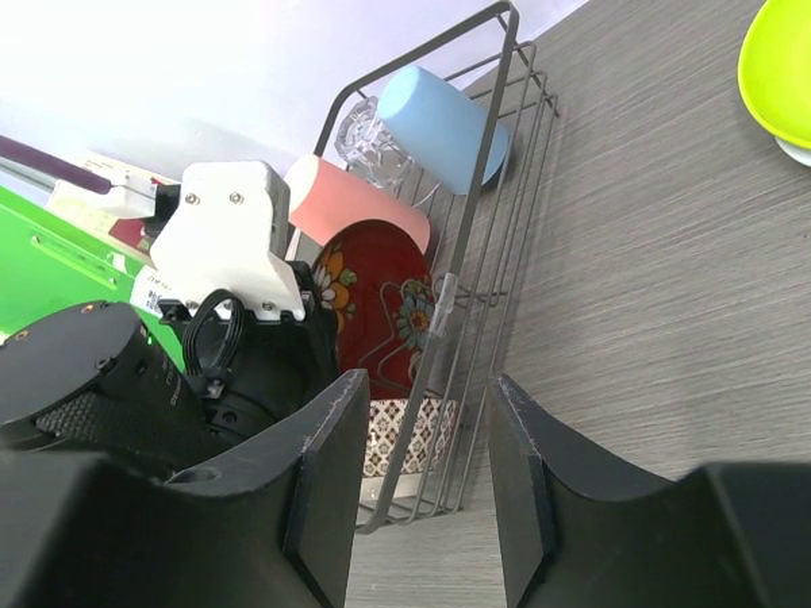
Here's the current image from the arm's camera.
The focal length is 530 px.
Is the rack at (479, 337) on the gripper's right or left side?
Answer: right
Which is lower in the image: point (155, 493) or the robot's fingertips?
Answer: point (155, 493)
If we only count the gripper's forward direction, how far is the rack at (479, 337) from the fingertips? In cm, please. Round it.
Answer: 20 centimetres
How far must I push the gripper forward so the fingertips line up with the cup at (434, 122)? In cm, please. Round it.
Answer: 33 centimetres
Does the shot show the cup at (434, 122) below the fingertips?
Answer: no
